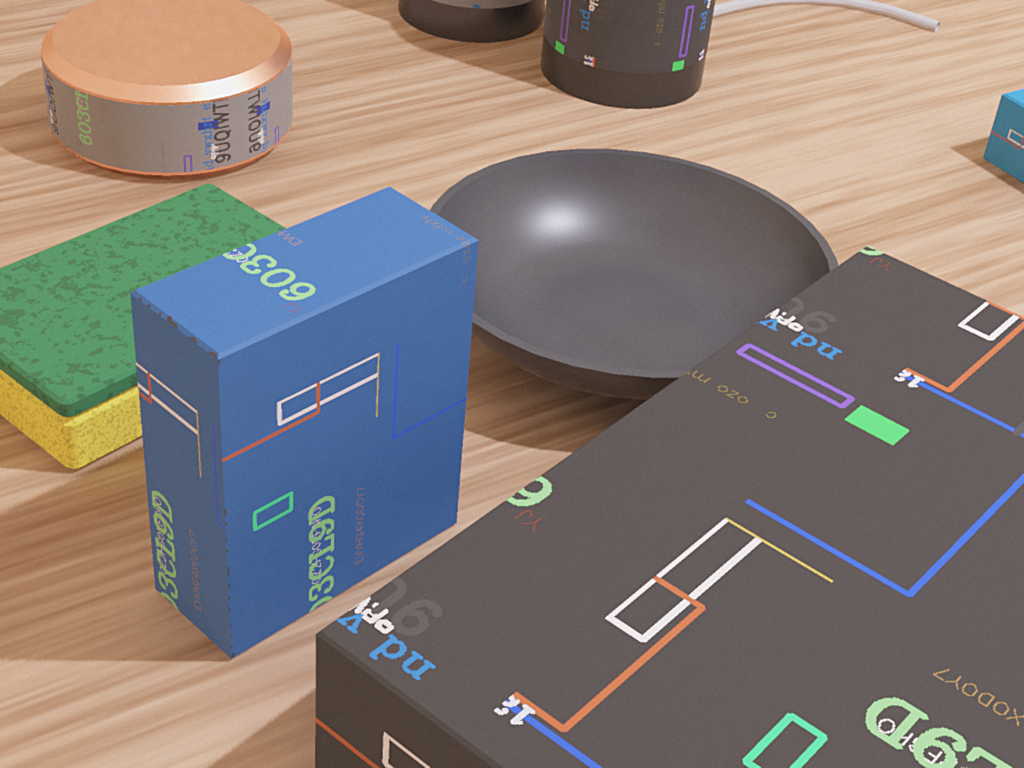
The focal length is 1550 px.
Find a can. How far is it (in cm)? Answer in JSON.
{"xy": [168, 86], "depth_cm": 50.3}
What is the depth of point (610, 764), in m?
0.270
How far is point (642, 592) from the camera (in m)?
0.305
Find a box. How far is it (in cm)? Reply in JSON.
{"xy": [303, 411], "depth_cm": 33.0}
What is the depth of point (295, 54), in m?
0.608
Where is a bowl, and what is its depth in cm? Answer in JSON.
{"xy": [625, 263], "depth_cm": 49.7}
